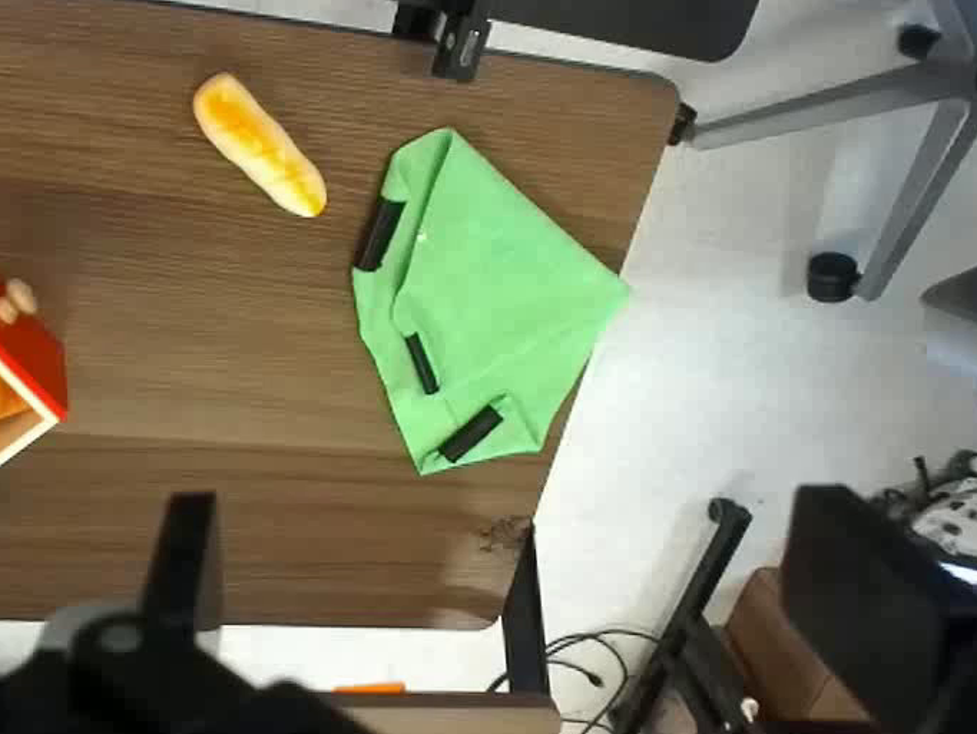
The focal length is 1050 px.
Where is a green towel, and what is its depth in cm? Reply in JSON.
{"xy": [486, 284], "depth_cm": 68.2}
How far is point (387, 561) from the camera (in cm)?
81.0
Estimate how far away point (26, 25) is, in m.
0.57
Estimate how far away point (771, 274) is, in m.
1.53
